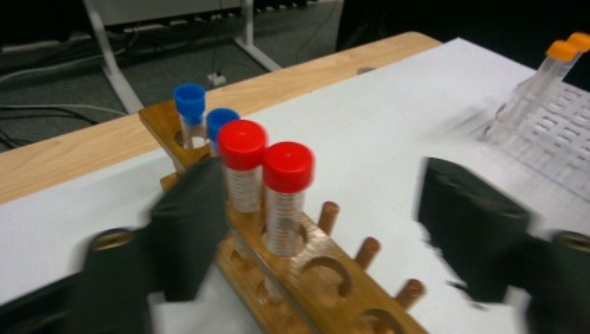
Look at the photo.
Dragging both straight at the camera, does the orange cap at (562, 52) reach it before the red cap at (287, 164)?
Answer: No
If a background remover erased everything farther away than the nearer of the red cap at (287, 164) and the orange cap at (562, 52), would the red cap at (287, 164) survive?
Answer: Yes
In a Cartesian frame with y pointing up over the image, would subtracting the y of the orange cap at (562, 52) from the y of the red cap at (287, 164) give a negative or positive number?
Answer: Negative
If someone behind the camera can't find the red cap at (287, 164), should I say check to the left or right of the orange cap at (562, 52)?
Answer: Left
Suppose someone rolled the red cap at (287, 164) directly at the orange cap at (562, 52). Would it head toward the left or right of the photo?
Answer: Right
